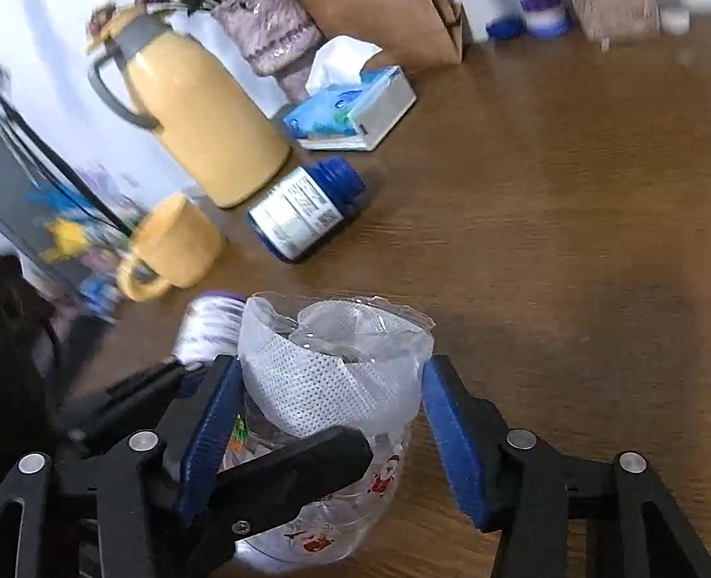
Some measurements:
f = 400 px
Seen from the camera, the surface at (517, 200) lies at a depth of 26 cm.
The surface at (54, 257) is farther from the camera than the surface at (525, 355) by 190 cm.
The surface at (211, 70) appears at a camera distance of 43 cm.
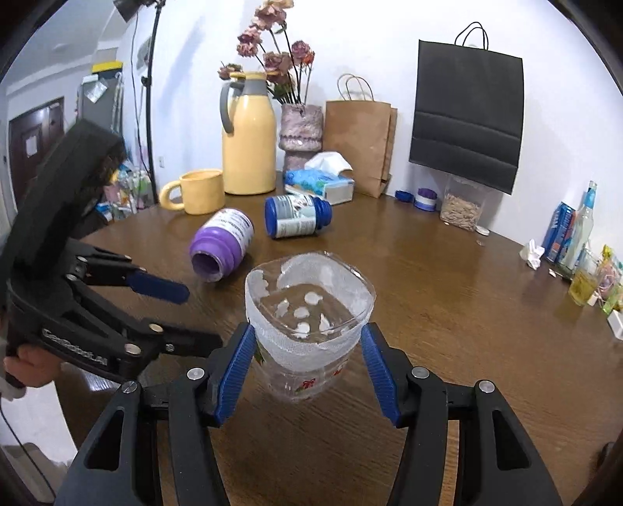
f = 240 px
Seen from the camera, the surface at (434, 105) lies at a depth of 38 cm.
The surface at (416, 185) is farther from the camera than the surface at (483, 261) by 24 cm.
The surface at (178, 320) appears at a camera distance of 21 cm.
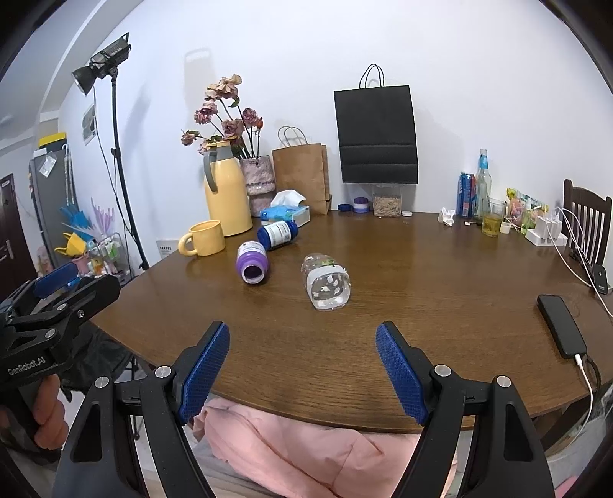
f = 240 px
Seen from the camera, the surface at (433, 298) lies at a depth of 35 cm.
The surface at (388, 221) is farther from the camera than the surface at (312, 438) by 53 cm.
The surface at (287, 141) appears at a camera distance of 84 cm.
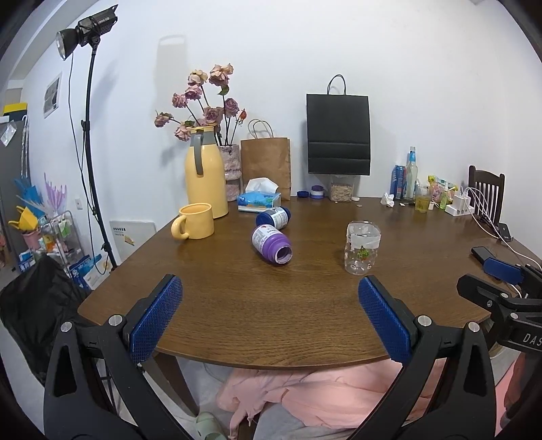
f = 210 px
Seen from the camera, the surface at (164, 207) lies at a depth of 103 cm.
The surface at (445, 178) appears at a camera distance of 83 cm.
